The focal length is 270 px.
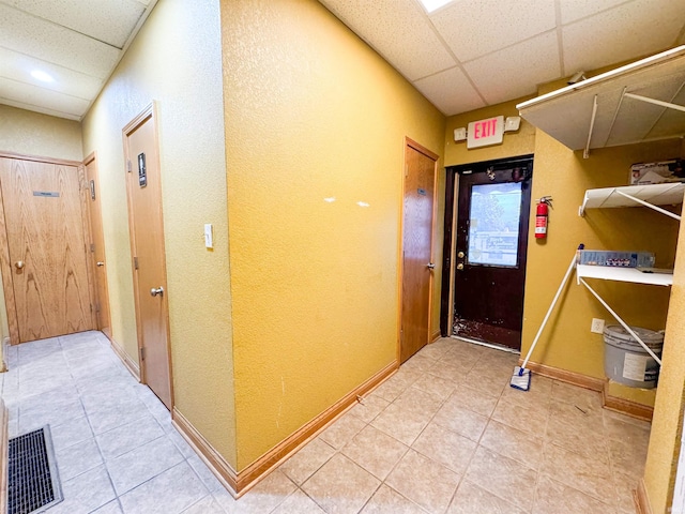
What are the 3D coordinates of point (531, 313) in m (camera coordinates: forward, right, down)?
(2.57, 1.79, 0.53)

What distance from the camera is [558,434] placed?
1771mm

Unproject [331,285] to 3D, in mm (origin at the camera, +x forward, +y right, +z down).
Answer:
(1799, -74, 188)

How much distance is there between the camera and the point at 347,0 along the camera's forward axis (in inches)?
61.7

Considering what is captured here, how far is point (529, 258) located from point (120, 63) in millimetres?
3837

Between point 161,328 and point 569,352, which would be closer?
point 161,328

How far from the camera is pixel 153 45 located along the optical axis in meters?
1.65

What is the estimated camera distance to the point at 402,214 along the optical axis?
249 centimetres

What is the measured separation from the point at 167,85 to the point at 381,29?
138 cm

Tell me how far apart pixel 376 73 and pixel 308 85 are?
2.59 feet

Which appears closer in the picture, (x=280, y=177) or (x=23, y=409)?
(x=280, y=177)

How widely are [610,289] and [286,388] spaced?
2.59 meters

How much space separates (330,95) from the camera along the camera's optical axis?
169 centimetres

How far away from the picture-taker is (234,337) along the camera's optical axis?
1295 mm

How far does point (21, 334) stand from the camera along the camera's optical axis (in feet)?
10.2

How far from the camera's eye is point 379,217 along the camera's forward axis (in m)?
2.20

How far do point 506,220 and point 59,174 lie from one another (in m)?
5.19

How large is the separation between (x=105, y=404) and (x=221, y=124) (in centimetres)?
229

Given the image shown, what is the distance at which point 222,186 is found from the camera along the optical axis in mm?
1238

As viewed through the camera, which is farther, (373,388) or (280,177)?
(373,388)

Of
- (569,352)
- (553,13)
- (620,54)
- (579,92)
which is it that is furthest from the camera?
(569,352)

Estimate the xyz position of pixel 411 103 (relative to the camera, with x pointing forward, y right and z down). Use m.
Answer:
(2.49, 0.63, -1.41)

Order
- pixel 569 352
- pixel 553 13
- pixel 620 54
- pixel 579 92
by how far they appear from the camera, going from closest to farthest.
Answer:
pixel 579 92, pixel 553 13, pixel 620 54, pixel 569 352
